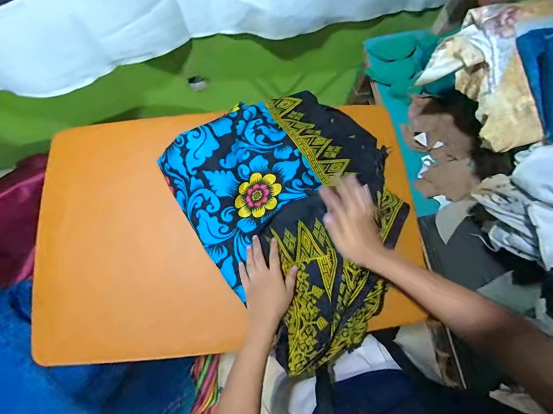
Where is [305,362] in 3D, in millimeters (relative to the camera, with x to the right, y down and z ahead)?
(50, 269, 520)

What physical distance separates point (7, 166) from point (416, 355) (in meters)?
1.626

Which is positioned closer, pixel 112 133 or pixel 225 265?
pixel 225 265

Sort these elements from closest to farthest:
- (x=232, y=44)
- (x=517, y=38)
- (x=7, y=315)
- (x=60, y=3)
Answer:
(x=517, y=38)
(x=60, y=3)
(x=7, y=315)
(x=232, y=44)

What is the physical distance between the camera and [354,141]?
2.124 feet

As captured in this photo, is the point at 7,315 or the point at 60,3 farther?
the point at 7,315

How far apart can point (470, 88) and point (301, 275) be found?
17.79 inches

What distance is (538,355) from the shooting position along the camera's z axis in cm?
31.7

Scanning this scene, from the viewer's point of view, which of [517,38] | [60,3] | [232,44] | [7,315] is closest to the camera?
[517,38]

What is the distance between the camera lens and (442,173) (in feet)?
2.426

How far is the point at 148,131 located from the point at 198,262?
351 mm

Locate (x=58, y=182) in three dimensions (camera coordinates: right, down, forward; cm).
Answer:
(-45.1, -5.0, 62.3)

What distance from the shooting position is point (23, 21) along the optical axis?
64.7 cm

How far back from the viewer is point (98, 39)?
0.710 meters

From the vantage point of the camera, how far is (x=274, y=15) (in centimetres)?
73.8

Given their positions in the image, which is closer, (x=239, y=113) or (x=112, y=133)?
(x=239, y=113)

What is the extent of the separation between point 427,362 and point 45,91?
108.2 centimetres

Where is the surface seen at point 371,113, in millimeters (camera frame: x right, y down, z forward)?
(207, -203, 656)

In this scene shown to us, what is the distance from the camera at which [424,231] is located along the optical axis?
71.0cm

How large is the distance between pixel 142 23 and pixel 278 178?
538 mm

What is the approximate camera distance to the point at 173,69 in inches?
37.14

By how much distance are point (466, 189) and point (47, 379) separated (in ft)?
3.491

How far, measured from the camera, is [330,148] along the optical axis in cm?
60.3
